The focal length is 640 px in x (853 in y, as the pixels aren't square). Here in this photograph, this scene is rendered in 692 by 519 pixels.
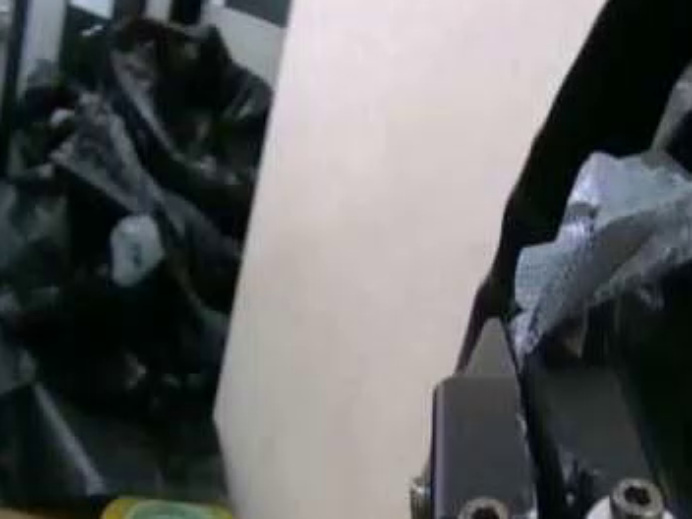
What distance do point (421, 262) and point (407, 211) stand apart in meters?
0.044

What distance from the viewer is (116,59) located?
3.072 ft

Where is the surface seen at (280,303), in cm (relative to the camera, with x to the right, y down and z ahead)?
(-7.4, 4.0, 76.4)

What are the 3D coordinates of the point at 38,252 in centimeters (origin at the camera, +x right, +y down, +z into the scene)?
(-39.4, -0.3, 90.5)

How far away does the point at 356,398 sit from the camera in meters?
0.654

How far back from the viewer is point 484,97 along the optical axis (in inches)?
22.94

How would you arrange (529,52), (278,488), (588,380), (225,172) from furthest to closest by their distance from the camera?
1. (225,172)
2. (278,488)
3. (529,52)
4. (588,380)

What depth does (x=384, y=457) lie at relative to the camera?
0.618 m

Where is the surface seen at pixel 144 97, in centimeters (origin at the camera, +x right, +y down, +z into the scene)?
(-26.6, -16.1, 93.6)

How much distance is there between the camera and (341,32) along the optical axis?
0.747 metres

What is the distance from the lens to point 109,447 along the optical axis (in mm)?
783

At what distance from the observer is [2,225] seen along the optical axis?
91.2 centimetres

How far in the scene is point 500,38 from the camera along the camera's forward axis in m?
0.579

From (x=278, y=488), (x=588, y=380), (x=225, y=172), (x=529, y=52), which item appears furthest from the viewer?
(x=225, y=172)

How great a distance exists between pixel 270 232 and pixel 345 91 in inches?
6.28

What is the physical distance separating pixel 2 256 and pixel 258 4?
60.0cm

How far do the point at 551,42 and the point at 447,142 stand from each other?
0.118 metres

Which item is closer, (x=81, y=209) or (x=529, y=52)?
(x=529, y=52)

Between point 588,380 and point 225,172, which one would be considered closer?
point 588,380

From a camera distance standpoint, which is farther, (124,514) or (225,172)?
(225,172)

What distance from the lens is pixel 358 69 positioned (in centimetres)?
71.6

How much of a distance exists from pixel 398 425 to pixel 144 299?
1.502 ft

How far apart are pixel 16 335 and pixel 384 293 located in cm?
49.3
